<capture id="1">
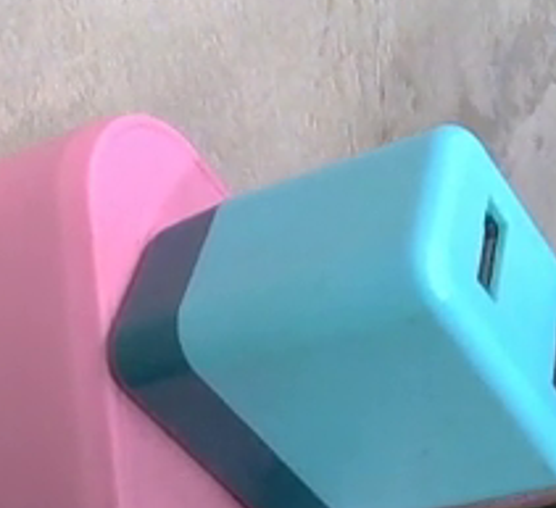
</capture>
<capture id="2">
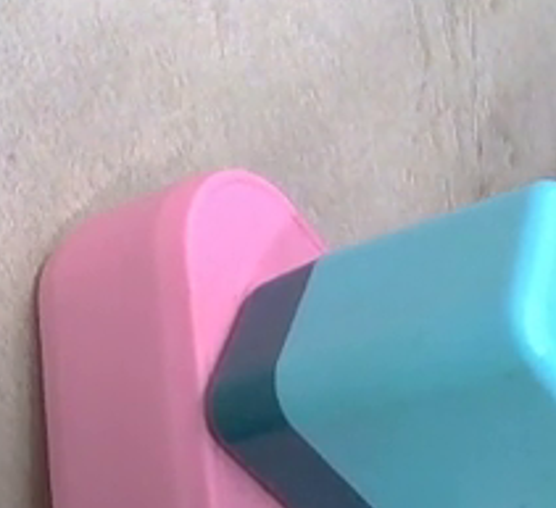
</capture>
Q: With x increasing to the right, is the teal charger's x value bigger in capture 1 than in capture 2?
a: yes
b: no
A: b
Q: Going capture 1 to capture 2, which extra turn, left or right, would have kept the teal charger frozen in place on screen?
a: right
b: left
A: a
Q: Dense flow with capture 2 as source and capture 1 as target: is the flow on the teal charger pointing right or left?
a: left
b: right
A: a
